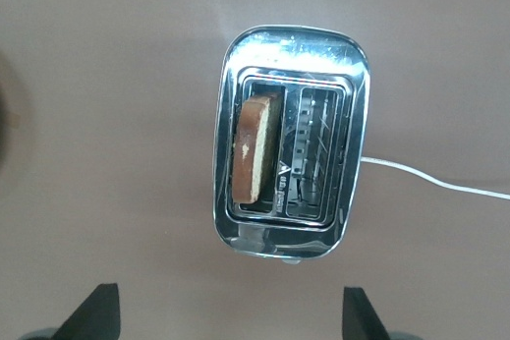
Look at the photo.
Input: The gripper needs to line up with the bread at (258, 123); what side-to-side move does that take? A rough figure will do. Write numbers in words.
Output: one centimetre to the right
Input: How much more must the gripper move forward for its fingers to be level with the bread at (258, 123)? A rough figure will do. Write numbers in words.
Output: nineteen centimetres
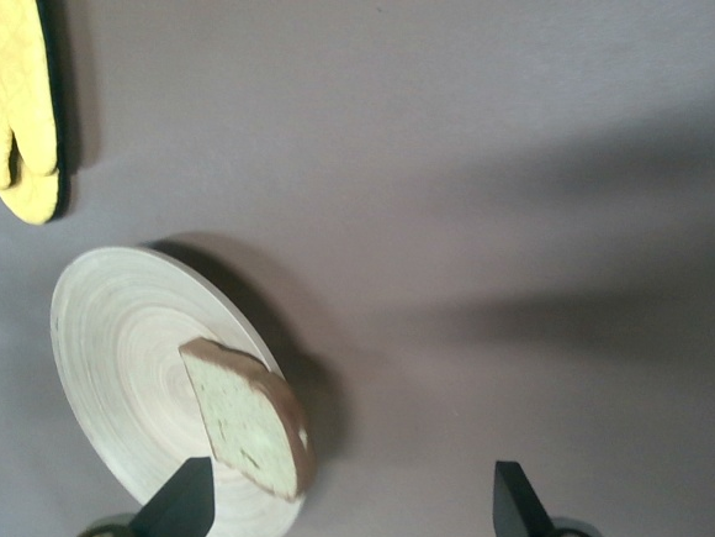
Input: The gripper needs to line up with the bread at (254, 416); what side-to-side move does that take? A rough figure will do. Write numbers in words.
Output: nine centimetres to the left
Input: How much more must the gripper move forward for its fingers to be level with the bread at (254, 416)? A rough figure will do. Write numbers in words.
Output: eighteen centimetres
